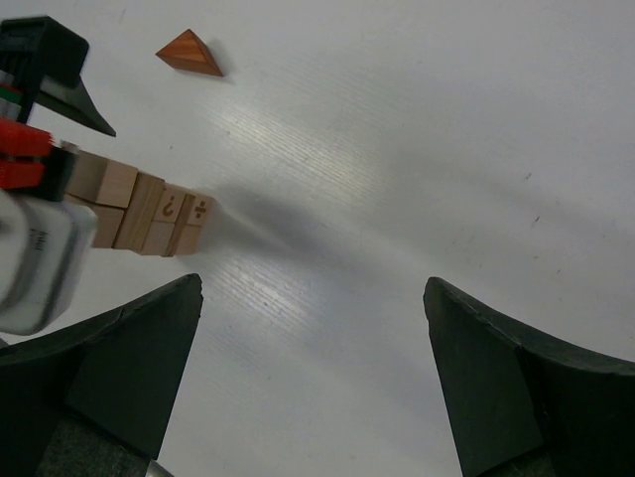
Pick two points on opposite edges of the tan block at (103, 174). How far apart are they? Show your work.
Real span ≈ 3.0 cm
Endpoints: (95, 203), (109, 159)
Span in the image = √((109 − 95)² + (203 − 159)²) = 46 px
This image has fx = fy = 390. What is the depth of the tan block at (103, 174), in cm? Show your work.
Distance from the camera = focal length × real span ÷ span in the image = 390 × 3.0 ÷ 46 = 25.4 cm
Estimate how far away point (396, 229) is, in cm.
33.7
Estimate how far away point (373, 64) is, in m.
0.35
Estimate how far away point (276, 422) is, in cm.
35.4
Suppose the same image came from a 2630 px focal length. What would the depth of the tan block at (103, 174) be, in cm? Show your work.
Distance from the camera = focal length × real span ÷ span in the image = 2630 × 3.0 ÷ 46 = 171.5 cm
